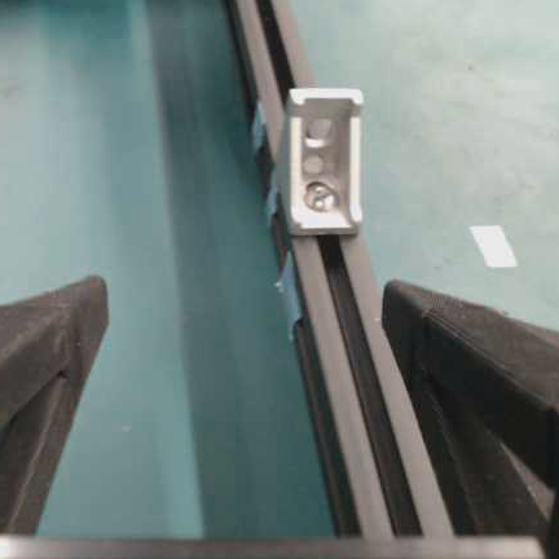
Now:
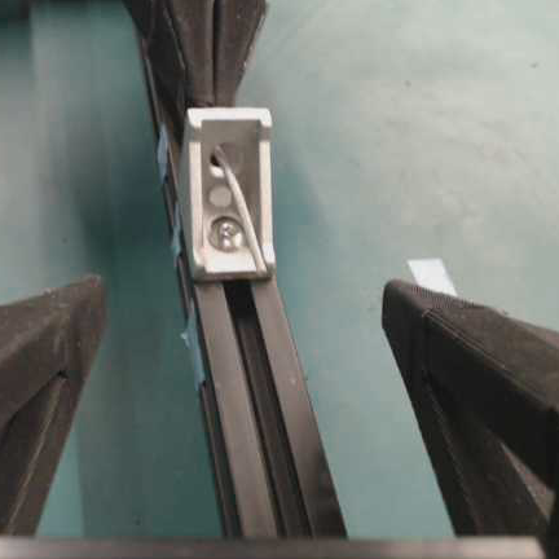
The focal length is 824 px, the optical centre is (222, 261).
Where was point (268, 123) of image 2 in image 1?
[360, 101]
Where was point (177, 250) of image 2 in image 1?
[272, 211]
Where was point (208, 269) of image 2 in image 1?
[304, 226]
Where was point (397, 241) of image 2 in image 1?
[461, 210]
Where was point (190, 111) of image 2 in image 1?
[292, 91]
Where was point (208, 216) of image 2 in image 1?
[304, 181]
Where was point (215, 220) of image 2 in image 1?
[309, 184]
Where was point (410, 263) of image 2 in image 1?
[472, 229]
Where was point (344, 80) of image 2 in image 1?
[412, 65]
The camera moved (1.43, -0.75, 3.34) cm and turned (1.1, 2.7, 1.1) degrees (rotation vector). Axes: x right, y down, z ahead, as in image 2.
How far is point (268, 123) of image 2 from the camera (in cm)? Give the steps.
Same point in image 1: (360, 101)
Lens distortion: small
Without the rotation = (360, 101) rotated by (-1.1, -2.7, -1.1) degrees = (317, 116)
Shift in x = 317 − 268 = 49 px
Pixels from centre = 317 − 222 = 95 px
Depth = (focal length × move right − pixels from centre × move ahead) ÷ shift = (824 × 1.43 − 95 × 3.34) ÷ 49 = (1178.32 − 317.3) ÷ 49 = 861.02 ÷ 49 = 17.6 cm
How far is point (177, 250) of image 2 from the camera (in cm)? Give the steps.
Same point in image 1: (272, 211)
Lens distortion: small
Without the rotation = (272, 211) rotated by (-1.1, -2.7, -1.1) degrees = (232, 226)
Shift in x = 232 − 177 = 55 px
Pixels from centre = 232 − 222 = 10 px
Depth = (focal length × move right − pixels from centre × move ahead) ÷ shift = (824 × 1.43 − 10 × 3.34) ÷ 55 = (1178.32 − 33.4) ÷ 55 = 1144.92 ÷ 55 = 20.8 cm
